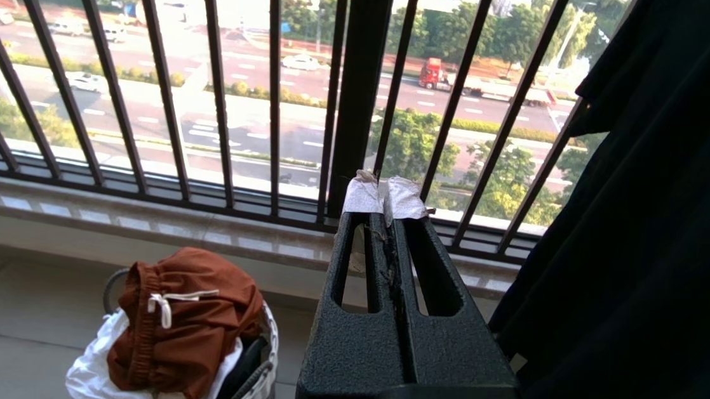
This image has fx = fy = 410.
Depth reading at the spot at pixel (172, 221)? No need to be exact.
46 inches.
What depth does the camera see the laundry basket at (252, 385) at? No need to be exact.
31 inches.
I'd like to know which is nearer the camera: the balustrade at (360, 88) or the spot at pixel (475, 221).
The balustrade at (360, 88).
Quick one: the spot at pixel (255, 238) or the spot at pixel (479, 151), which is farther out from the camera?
The spot at pixel (255, 238).
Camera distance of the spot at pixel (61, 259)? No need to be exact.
51 inches.
